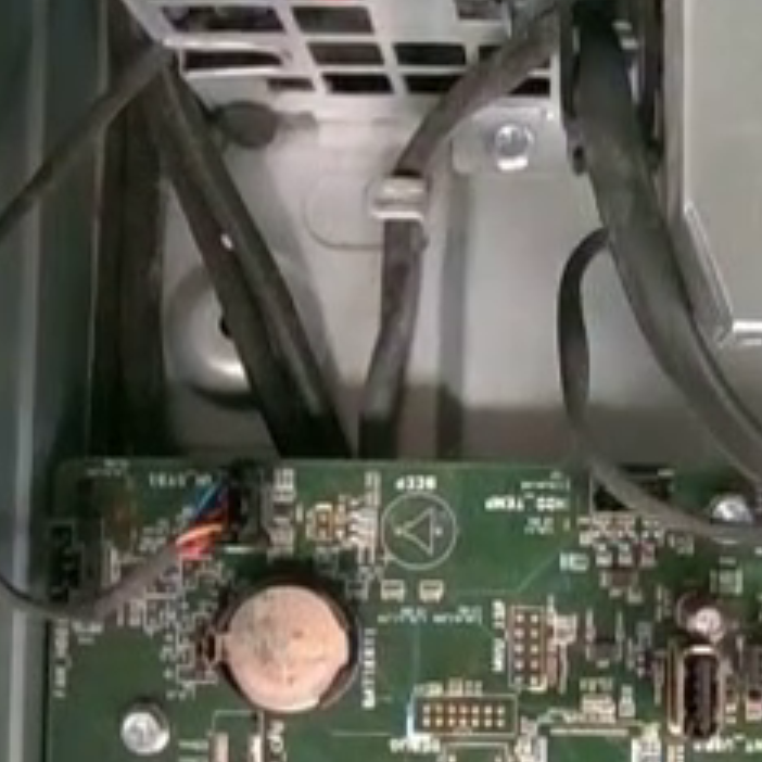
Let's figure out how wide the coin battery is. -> about 2.2cm
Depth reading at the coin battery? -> about 20.4cm
